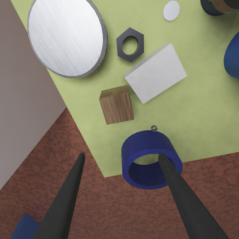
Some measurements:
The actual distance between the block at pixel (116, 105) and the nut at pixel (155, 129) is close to 9.8 centimetres.
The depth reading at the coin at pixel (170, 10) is 15.7 centimetres.
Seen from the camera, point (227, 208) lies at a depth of 156.4 centimetres.
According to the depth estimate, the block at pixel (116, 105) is 17.2 centimetres from the camera.
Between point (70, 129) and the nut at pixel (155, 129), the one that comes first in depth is the nut at pixel (155, 129).
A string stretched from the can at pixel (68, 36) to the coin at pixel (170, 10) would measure 12.0 centimetres.
